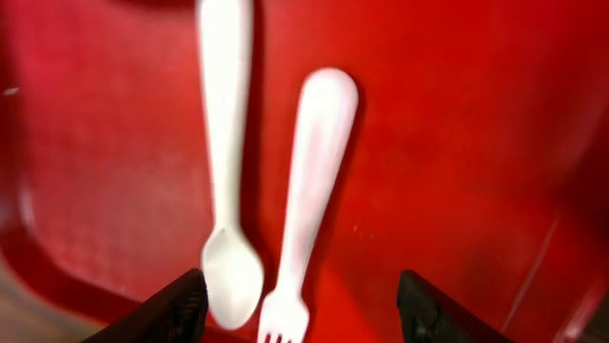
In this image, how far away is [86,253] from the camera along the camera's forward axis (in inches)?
7.46

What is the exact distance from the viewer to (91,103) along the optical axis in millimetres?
154

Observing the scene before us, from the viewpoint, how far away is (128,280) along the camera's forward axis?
18.7 cm

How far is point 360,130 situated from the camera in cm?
12.6

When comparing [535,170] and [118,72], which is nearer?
[535,170]

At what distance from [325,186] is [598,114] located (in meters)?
0.10

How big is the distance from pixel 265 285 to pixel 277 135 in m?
0.08

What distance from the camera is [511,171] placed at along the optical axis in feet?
0.38

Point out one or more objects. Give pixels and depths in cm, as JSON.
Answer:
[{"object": "spoon", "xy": [226, 143], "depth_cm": 13.5}, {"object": "fork", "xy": [309, 191], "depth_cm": 13.1}]

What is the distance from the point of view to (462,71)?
11.2 cm

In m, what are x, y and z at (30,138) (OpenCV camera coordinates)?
(-0.152, -0.018, 0.171)

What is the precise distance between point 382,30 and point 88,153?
159 millimetres

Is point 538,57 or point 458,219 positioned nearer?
point 538,57

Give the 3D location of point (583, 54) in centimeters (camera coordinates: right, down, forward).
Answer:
(9.4, -3.8, 10.2)

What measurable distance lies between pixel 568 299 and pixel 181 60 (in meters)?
0.19

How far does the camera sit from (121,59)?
14.3 centimetres

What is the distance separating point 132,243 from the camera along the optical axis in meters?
0.18

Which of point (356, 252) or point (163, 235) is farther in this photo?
point (163, 235)
